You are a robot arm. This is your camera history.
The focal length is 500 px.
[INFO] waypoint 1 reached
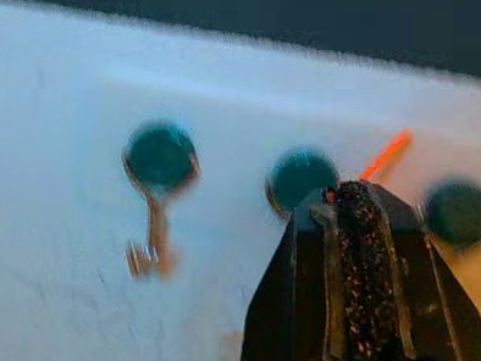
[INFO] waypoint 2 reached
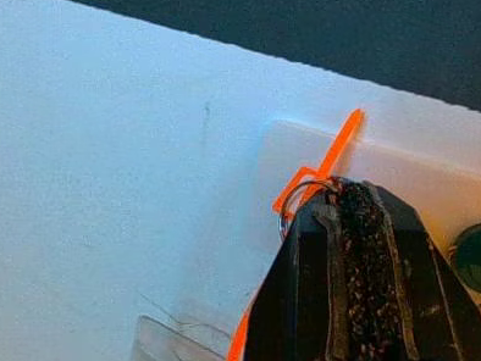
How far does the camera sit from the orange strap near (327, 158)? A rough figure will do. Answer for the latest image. About 12 centimetres from the camera.
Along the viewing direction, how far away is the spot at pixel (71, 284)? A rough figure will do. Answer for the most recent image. I'd estimate 16 centimetres.
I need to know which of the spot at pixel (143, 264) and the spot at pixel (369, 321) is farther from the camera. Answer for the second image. I'd go with the spot at pixel (143, 264).
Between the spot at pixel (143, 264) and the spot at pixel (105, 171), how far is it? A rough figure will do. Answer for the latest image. It's about 3 centimetres.
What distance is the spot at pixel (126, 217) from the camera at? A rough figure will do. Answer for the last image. Approximately 15 centimetres.
